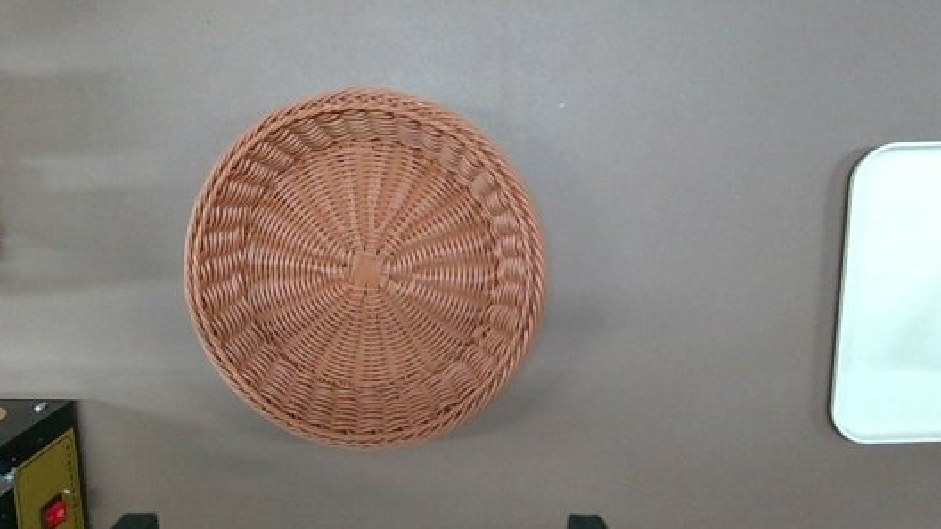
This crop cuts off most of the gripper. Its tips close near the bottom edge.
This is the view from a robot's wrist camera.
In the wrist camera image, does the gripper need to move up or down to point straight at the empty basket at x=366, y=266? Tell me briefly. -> Looks like up.
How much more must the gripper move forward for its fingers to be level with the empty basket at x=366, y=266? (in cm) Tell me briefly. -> Something like 44.3cm.
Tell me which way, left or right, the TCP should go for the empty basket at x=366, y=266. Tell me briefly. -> It's left for the empty basket at x=366, y=266.
